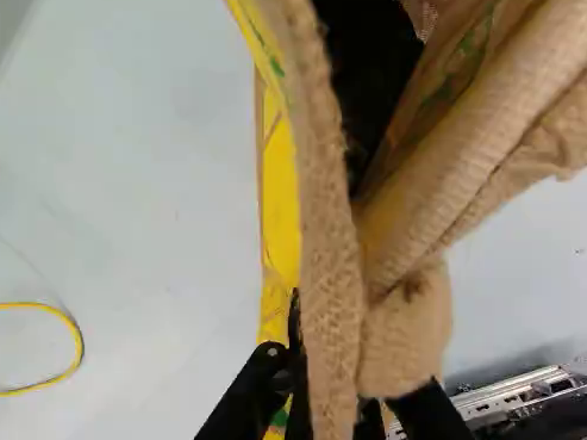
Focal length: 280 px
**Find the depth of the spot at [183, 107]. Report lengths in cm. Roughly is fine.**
50 cm, roughly.

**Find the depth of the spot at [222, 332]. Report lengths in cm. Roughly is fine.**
58 cm, roughly.

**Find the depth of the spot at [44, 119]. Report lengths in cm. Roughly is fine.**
55 cm, roughly.

